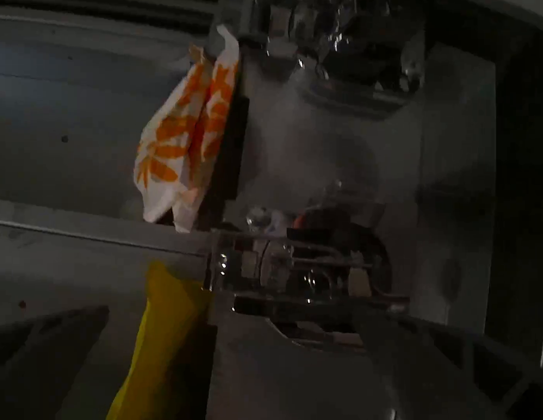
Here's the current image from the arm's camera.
whats closer to the camera the surface at (x=99, y=254) or the surface at (x=352, y=351) That would be the surface at (x=352, y=351).
I need to know: is the surface at (x=323, y=212) nearer the camera than the surface at (x=536, y=178) is? Write 1 for yes and 0 for no. 1
How far into the scene is the surface at (x=143, y=158), counting from the camera, in meters? That's 0.225 meters.
If I'm looking through this camera, how far away is the surface at (x=401, y=118), in meters? 0.206 meters.
